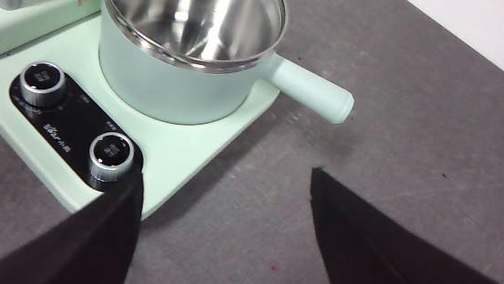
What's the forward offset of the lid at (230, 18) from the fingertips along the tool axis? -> 276mm.
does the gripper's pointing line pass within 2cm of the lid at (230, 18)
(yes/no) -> Yes.
